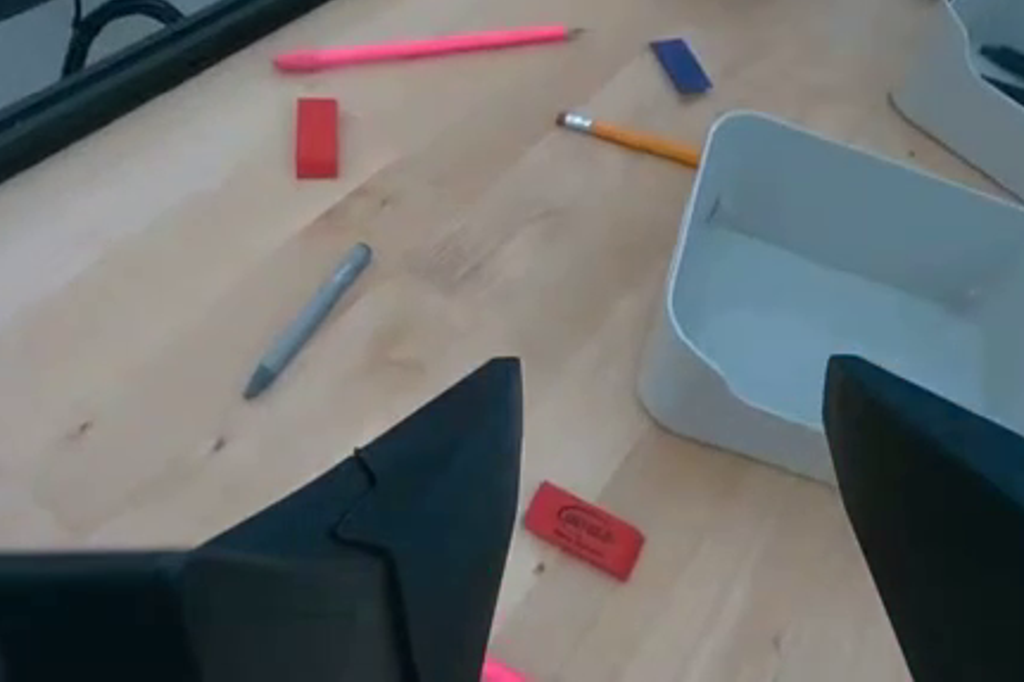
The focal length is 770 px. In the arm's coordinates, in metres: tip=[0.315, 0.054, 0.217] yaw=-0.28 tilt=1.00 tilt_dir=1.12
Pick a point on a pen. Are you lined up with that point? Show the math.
Pen: at (307, 321)
Spot straight below the gripper: (487, 656)
Offset right in the picture ~ -0.092 m
Offset up in the picture ~ 0.131 m
Picture right, in the arm's axes = (cos(yaw), sin(yaw)) = (cos(-0.28), sin(-0.28)) = (0.961, -0.276)
Picture up, in the arm's axes = (-sin(yaw), cos(yaw)) = (0.276, 0.961)
Move = offset right * picture right + offset up * picture up = -0.092 * (0.961, -0.276) + 0.131 * (0.276, 0.961) = (-0.052, 0.151) m
Goal = tip + move = (0.315, 0.054) + (-0.052, 0.151) = (0.263, 0.205) m
Length of the move = sqrt((-0.052)**2 + 0.151**2) = 0.160 m
Lined up (within 0.02 m)? 0.160 >= 0.02, so no
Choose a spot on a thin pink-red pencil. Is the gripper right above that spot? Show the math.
Thin pink-red pencil: at (312, 60)
Spot straight below the gripper: (487, 656)
Offset right in the picture ~ -0.124 m
Offset up in the picture ~ 0.290 m
Picture right, in the arm's axes = (cos(yaw), sin(yaw)) = (cos(-0.28), sin(-0.28)) = (0.961, -0.276)
Picture up, in the arm's axes = (-sin(yaw), cos(yaw)) = (0.276, 0.961)
Move = offset right * picture right + offset up * picture up = -0.124 * (0.961, -0.276) + 0.290 * (0.276, 0.961) = (-0.039, 0.313) m
Goal = tip + move = (0.315, 0.054) + (-0.039, 0.313) = (0.276, 0.367) m
Length of the move = sqrt((-0.039)**2 + 0.313**2) = 0.315 m
Lined up (within 0.02 m)? 0.315 >= 0.02, so no
